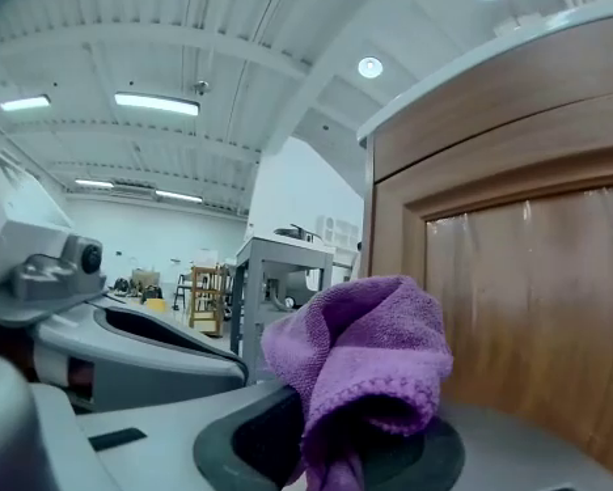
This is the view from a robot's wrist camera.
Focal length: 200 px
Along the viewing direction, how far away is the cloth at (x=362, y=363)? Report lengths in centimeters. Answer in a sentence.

It's 7 cm away.

